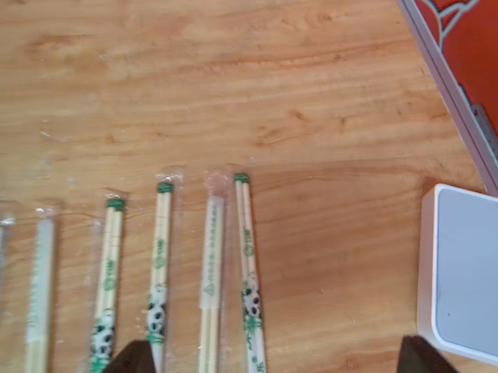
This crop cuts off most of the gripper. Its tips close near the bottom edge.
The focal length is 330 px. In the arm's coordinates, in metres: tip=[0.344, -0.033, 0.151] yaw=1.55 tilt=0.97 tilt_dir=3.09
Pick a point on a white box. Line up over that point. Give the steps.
White box: at (478, 277)
Where the gripper would land: (267, 360)
Gap right in the image ≈ 0.138 m
Gap up in the image ≈ 0.046 m
Image right, in the arm's axes = (cos(yaw), sin(yaw)) = (cos(1.55), sin(1.55)) = (0.021, 1.000)
Image up, in the arm's axes = (-sin(yaw), cos(yaw)) = (-1.000, 0.021)
Move = gap right × image right + gap up × image up = 0.138 × (0.021, 1.000) + 0.046 × (-1.000, 0.021) = (-0.043, 0.139) m
Goal = tip + move = (0.344, -0.033) + (-0.043, 0.139) = (0.301, 0.106) m
Distance to move = √((-0.043)² + 0.139²) = 0.145 m
Lined up before the move (within 0.02 m)? 0.145 ≥ 0.02, so no
